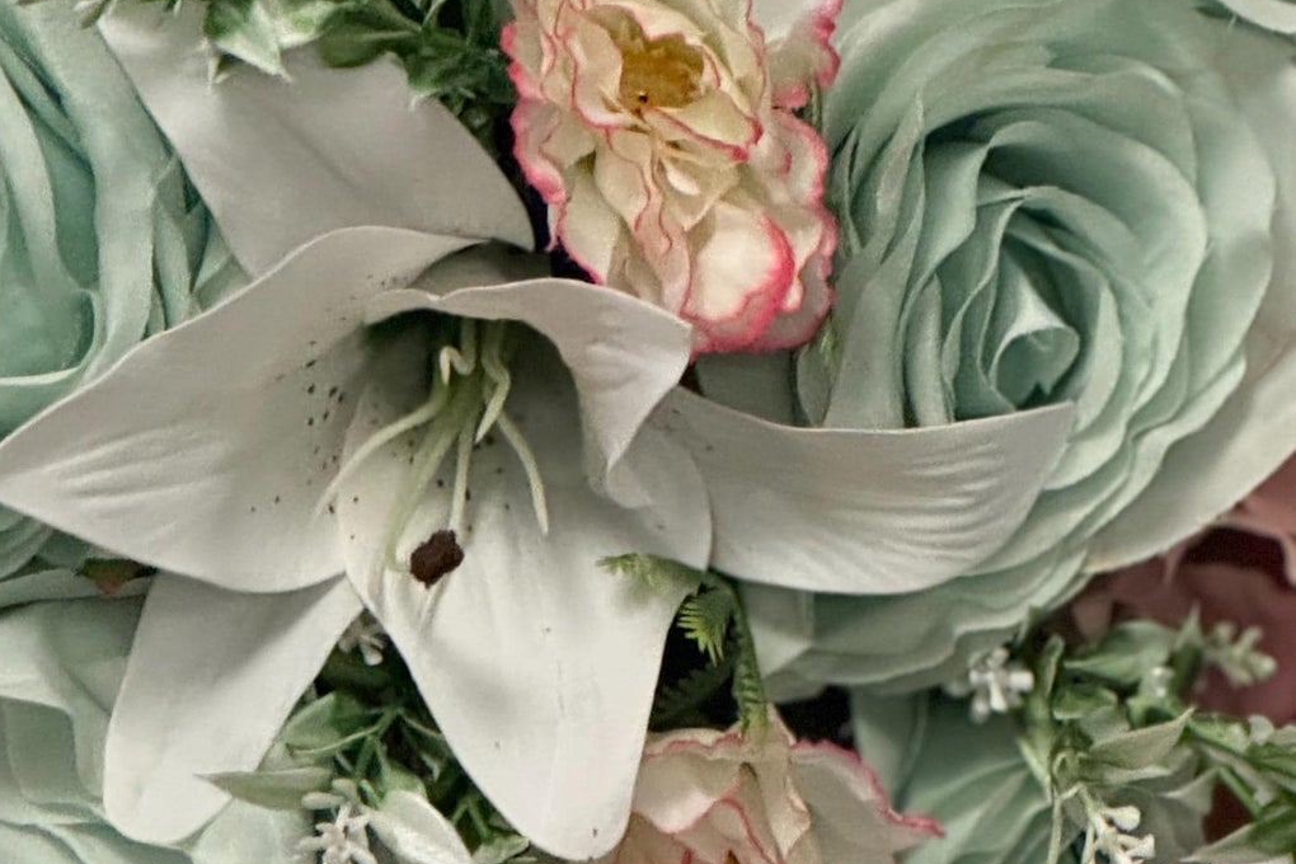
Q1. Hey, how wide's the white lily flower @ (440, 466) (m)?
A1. ~0.124 metres.

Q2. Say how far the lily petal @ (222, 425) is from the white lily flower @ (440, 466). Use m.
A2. ~0.039 metres.

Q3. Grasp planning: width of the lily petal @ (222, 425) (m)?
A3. ~0.041 metres.

